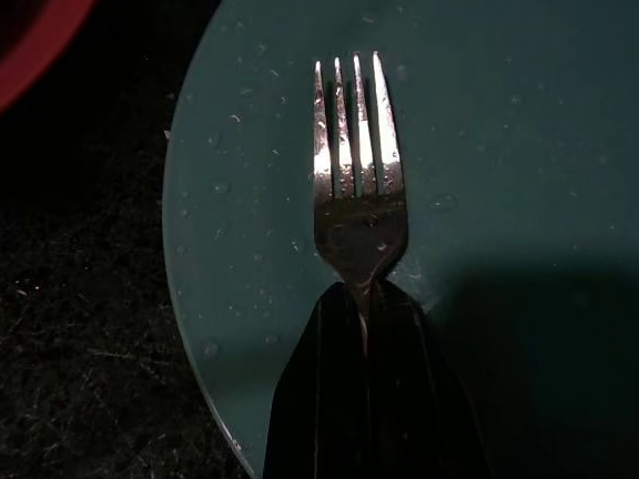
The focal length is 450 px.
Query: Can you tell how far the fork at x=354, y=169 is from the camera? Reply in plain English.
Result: The estimated depth of the fork at x=354, y=169 from the camera is 11 centimetres.
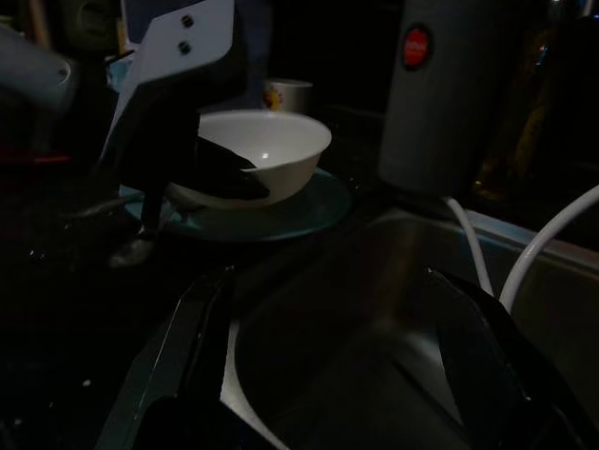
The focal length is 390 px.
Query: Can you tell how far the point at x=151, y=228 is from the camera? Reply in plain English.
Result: The estimated depth of the point at x=151, y=228 from the camera is 26 centimetres.
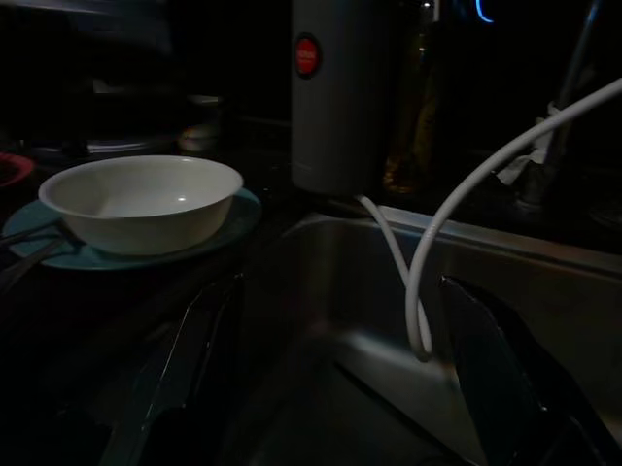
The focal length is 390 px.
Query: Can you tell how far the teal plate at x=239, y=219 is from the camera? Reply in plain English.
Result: The estimated depth of the teal plate at x=239, y=219 from the camera is 39 centimetres.
